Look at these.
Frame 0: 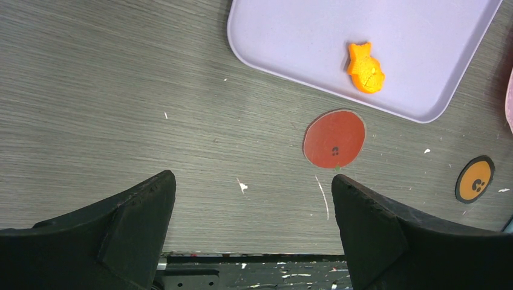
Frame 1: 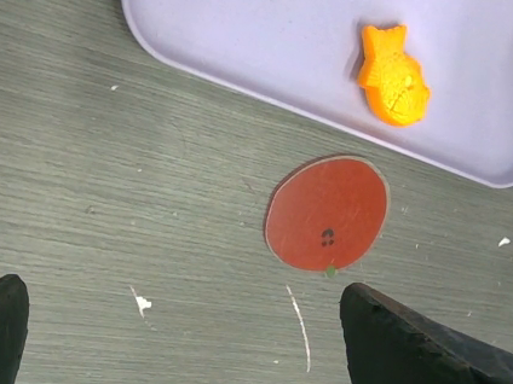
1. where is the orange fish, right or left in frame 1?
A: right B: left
A
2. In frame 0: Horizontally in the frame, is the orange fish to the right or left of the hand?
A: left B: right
B
